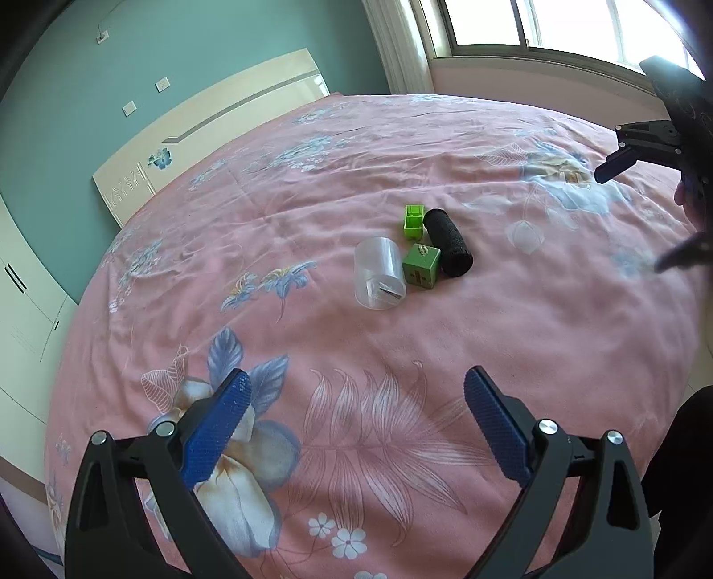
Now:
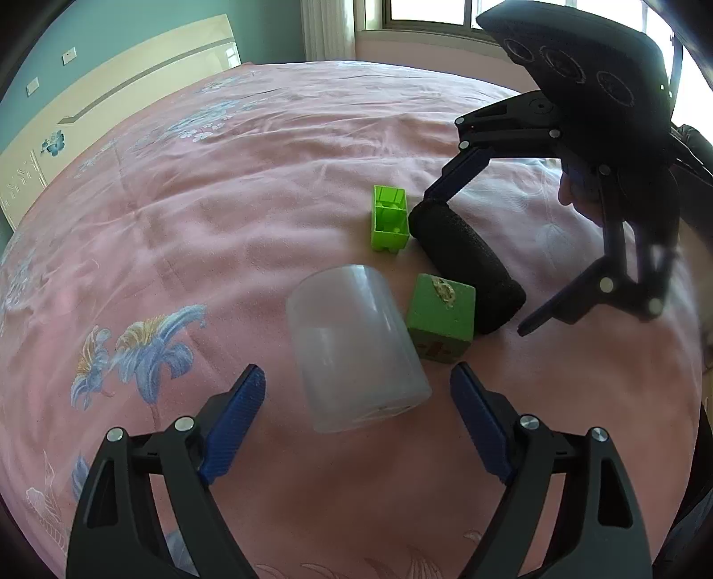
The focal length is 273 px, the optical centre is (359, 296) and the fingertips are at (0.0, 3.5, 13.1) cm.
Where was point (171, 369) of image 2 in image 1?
[297, 284]
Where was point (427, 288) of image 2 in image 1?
[415, 248]
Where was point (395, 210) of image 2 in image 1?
[416, 217]
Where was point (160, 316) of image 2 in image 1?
[291, 266]
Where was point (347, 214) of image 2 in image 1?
[394, 221]
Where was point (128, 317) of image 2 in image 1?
[270, 268]
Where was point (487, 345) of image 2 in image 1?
[452, 281]
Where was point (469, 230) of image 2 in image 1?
[448, 222]
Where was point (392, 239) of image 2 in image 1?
[415, 232]
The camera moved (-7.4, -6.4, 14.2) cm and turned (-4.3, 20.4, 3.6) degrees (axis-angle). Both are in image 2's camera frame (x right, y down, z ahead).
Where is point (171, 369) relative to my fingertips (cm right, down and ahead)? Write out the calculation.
In image 1: (297, 284)
Lens distortion: too large to triangulate
Depth by eye ≈ 11.4 cm
Right of the camera ≈ -9.8 cm
Down from the camera ≈ 3.8 cm
From the fingertips = (right, down, depth) - fingertips = (-9.8, 3.8, 11.4) - (0.0, 3.5, 13.1) = (-9.8, 0.3, -1.7) cm
If I closed now, would that point be between the fingertips? no
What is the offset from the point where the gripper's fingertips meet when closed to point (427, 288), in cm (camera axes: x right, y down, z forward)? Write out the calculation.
In image 1: (415, 248)
Lens distortion: small
With the camera's turn undone = (415, 248) rotated by (4.3, -20.4, -3.6) degrees = (313, 226)
Shift in x = 313 - 427 = -114 px
Pixels from centre = 313 - 359 = -46 px
Depth = (focal length * move right - pixels from centre * move ahead) / shift = (273 * (-7.4) - (-46) * 14.2) / (-114) = (-2020.2 - (-653.2)) / (-114) = -1367 / (-114) = 12.0 cm
Right of the camera = (x - centre x) * depth / focal length = (427 - 359) * 12.0 / 273 = 3.0 cm
Down from the camera = (y - centre y) * depth / focal length = (288 - 296) * 12.0 / 273 = -0.4 cm
From the fingertips = (right, down, depth) - fingertips = (3.0, -0.4, 12.0) - (0.0, 3.5, 13.1) = (3.0, -3.9, -1.1) cm
If I closed now, would that point be between the fingertips? no
